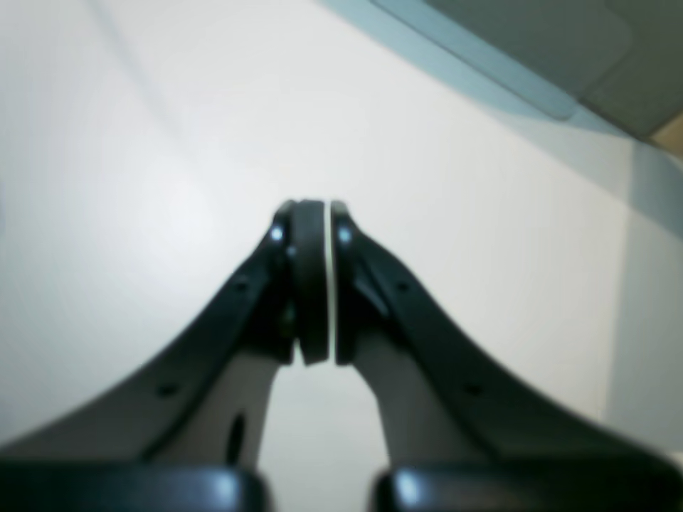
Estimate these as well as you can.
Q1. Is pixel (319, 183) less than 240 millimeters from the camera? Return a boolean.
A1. false

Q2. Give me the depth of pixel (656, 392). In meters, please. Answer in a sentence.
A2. Pixel (656, 392) has a depth from the camera of 0.373 meters.

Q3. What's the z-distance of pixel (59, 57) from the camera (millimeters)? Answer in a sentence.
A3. Pixel (59, 57) has a depth from the camera of 326 millimeters.

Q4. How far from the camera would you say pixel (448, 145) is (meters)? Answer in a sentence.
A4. In camera coordinates, pixel (448, 145) has a depth of 0.418 meters.

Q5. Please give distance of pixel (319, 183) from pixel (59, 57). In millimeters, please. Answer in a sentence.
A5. Taking depth into account, pixel (319, 183) and pixel (59, 57) are 250 millimeters apart.

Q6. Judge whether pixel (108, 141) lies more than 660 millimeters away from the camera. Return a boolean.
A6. false

